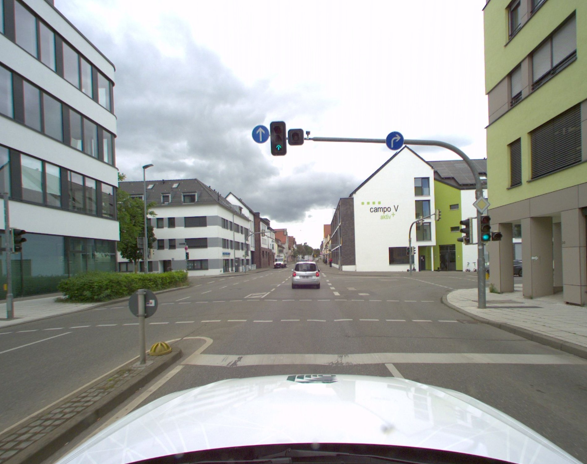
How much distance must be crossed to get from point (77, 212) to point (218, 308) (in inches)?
532

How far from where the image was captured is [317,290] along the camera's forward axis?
52.2 feet

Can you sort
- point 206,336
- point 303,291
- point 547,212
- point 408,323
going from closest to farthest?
point 206,336 → point 408,323 → point 547,212 → point 303,291

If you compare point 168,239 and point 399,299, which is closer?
point 399,299

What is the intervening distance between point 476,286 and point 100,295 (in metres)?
20.6

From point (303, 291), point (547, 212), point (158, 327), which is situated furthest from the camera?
point (303, 291)

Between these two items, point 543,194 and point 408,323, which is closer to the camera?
point 408,323

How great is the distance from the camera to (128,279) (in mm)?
16618

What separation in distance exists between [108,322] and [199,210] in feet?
104

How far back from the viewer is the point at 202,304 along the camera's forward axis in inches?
460

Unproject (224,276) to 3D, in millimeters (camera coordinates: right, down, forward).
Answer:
(-8217, 5355, 35990)

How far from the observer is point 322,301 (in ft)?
37.6

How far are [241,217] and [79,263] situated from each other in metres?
23.3

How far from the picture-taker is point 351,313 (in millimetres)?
8670

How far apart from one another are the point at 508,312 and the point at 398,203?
1268 inches

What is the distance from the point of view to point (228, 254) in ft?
139

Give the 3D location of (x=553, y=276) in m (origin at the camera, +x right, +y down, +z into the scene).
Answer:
(10.21, 1.73, 11.23)

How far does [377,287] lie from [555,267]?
8.28 metres

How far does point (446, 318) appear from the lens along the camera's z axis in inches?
309

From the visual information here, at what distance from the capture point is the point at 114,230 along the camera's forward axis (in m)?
21.4

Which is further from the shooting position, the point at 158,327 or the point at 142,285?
the point at 142,285

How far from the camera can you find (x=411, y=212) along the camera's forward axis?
127ft

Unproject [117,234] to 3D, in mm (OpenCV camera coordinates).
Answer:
(-12310, 285, 21700)
